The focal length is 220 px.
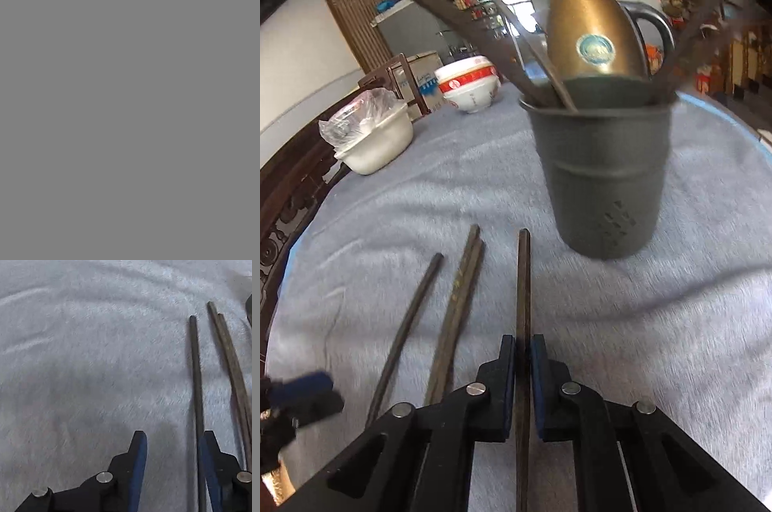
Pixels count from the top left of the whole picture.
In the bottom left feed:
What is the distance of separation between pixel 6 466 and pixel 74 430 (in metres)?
0.062

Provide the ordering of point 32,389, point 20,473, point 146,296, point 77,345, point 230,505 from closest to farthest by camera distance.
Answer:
point 230,505, point 20,473, point 32,389, point 77,345, point 146,296

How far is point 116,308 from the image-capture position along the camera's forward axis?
8.07 inches

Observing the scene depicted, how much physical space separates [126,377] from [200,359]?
0.073 meters

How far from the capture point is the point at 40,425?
0.150 metres

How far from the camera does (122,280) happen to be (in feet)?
0.737

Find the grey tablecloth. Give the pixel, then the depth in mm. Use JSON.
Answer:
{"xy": [40, 324], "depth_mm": 187}

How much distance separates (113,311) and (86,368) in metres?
0.068

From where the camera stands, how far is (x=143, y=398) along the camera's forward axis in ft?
0.553

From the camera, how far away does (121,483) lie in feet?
0.262

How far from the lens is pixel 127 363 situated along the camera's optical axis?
0.180 meters

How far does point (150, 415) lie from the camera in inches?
6.43

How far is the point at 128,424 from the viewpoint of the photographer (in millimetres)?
159

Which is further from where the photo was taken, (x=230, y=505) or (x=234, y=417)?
(x=234, y=417)

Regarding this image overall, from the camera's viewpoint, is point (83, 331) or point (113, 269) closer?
point (83, 331)

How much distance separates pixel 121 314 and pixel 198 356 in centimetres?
8.5

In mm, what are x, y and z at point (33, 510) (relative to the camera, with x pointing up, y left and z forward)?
(-44, 37, 64)

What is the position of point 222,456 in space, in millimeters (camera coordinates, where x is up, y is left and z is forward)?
(-33, -43, 87)
